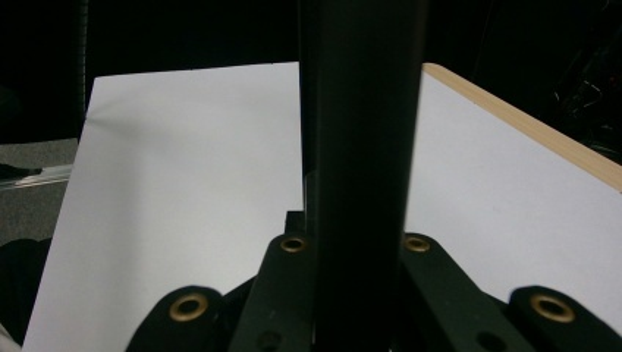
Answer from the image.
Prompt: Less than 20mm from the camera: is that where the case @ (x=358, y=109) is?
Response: Nope.

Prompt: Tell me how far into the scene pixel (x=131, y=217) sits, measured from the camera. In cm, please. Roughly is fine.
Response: 25cm.

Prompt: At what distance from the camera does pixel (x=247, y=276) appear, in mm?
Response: 219mm.

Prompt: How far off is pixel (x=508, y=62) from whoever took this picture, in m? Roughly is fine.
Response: 1.39m.

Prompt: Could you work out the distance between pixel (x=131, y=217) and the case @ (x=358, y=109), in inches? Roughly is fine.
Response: 10in.

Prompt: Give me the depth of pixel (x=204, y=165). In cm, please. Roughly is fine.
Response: 31cm.

